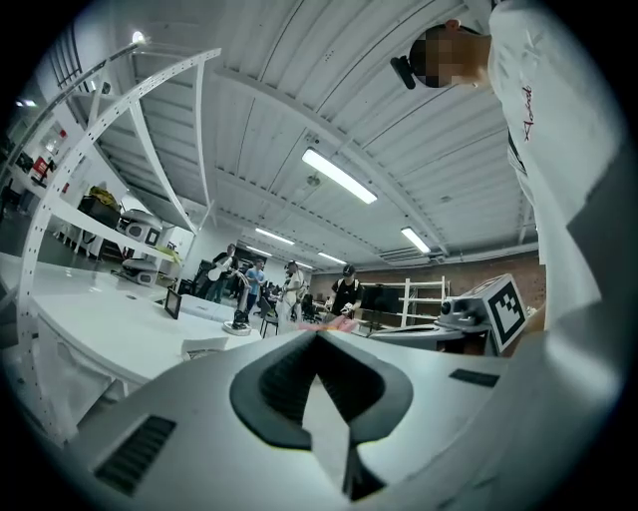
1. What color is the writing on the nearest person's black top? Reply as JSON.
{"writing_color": "red", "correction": "the top is white, not black"}
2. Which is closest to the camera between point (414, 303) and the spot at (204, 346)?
The spot at (204, 346) is nearer.
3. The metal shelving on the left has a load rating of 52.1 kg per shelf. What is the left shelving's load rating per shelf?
52.1 kg
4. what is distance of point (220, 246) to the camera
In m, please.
4.65m.
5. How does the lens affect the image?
It gives a wide fisheye view with curved lines and dark corners.
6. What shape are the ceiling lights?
Long, thin rectangles
